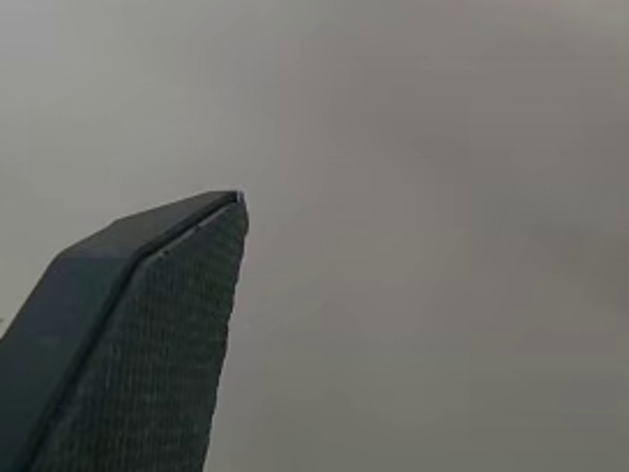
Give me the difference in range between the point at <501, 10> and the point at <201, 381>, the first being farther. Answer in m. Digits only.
0.112
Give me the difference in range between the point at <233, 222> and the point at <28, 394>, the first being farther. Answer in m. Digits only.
0.032
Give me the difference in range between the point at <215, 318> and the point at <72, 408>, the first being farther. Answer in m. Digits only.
0.028
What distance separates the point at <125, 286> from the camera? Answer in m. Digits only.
0.076
